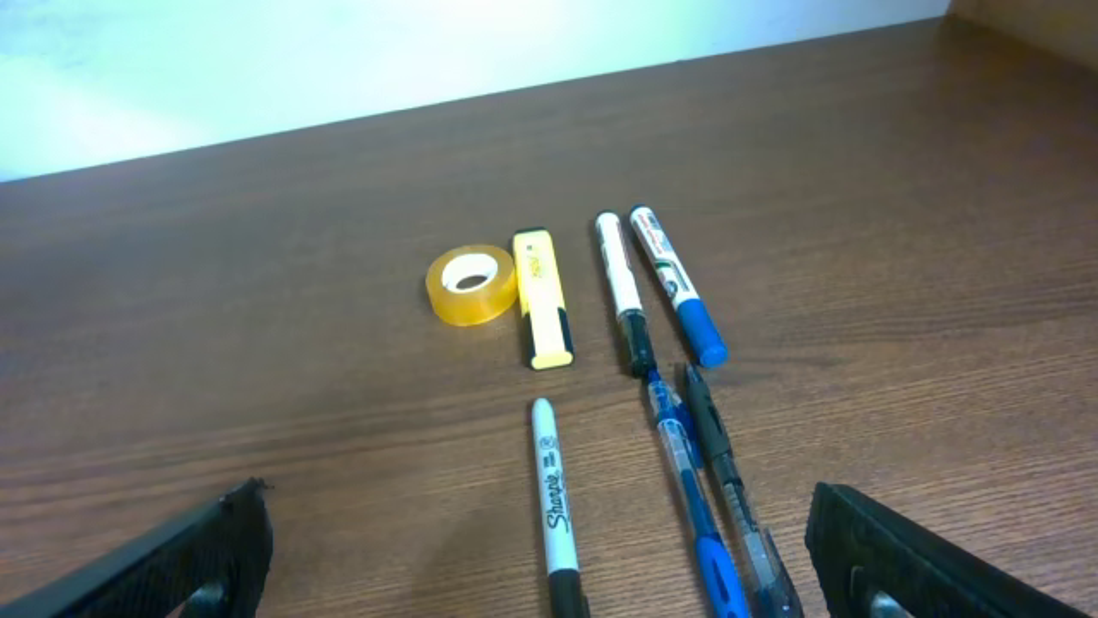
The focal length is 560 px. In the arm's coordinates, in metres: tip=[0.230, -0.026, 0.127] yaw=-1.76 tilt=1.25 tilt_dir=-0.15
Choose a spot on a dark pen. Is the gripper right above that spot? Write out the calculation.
Dark pen: pixel (721, 455)
Spot straight below the gripper: below the image
Error right in the image ≈ 0.062 m
Error up in the image ≈ 0.089 m
Image right, in the arm's axes = (cos(yaw), sin(yaw)) = (cos(-1.76), sin(-1.76)) = (-0.188, -0.982)
Image up, in the arm's axes = (-sin(yaw), cos(yaw)) = (0.982, -0.188)
Move = error right · image right + error up · image up = 0.062 · (-0.188, -0.982) + 0.089 · (0.982, -0.188) = (0.076, -0.078) m
Target = tip + move = (0.230, -0.026) + (0.076, -0.078) = (0.306, -0.104) m
Distance to move = √(0.076² + (-0.078)²) = 0.109 m
Lined up (within 0.02 m)? 0.109 ≥ 0.02, so no
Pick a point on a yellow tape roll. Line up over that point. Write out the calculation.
Yellow tape roll: pixel (470, 282)
Spot straight below the gripper: below the image
Error right in the image ≈ -0.063 m
Error up in the image ≈ 0.215 m
Image right, in the arm's axes = (cos(yaw), sin(yaw)) = (cos(-1.76), sin(-1.76)) = (-0.188, -0.982)
Image up, in the arm's axes = (-sin(yaw), cos(yaw)) = (0.982, -0.188)
Move = error right · image right + error up · image up = -0.063 · (-0.188, -0.982) + 0.215 · (0.982, -0.188) = (0.223, 0.021) m
Target = tip + move = (0.230, -0.026) + (0.223, 0.021) = (0.453, -0.005) m
Distance to move = √(0.223² + 0.021²) = 0.224 m
Lined up already (within 0.02 m)? 0.224 ≥ 0.02, so no
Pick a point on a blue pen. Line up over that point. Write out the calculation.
Blue pen: pixel (688, 498)
Spot straight below the gripper: below the image
Error right in the image ≈ 0.045 m
Error up in the image ≈ 0.071 m
Image right, in the arm's axes = (cos(yaw), sin(yaw)) = (cos(-1.76), sin(-1.76)) = (-0.188, -0.982)
Image up, in the arm's axes = (-sin(yaw), cos(yaw)) = (0.982, -0.188)
Move = error right · image right + error up · image up = 0.045 · (-0.188, -0.982) + 0.071 · (0.982, -0.188) = (0.061, -0.058) m
Target = tip + move = (0.230, -0.026) + (0.061, -0.058) = (0.291, -0.084) m
Distance to move = √(0.061² + (-0.058)²) = 0.084 m
Lined up already (within 0.02 m)? 0.084 ≥ 0.02, so no
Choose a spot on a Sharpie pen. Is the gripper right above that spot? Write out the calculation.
Sharpie pen: pixel (549, 498)
Spot straight below the gripper: below the image
Error right in the image ≈ -0.013 m
Error up in the image ≈ 0.071 m
Image right, in the arm's axes = (cos(yaw), sin(yaw)) = (cos(-1.76), sin(-1.76)) = (-0.188, -0.982)
Image up, in the arm's axes = (-sin(yaw), cos(yaw)) = (0.982, -0.188)
Move = error right · image right + error up · image up = -0.013 · (-0.188, -0.982) + 0.071 · (0.982, -0.188) = (0.072, -0.001) m
Target = tip + move = (0.230, -0.026) + (0.072, -0.001) = (0.302, -0.027) m
Distance to move = √(0.072² + (-0.001)²) = 0.072 m
Lined up (within 0.02 m)? 0.072 ≥ 0.02, so no
